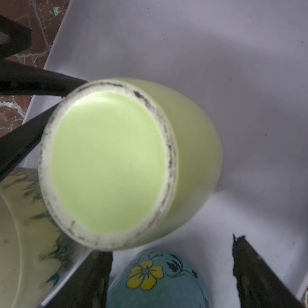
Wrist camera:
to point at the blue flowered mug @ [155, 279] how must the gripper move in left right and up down Left 0 inches / down 2 inches.
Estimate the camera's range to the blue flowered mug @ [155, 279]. 5 inches.
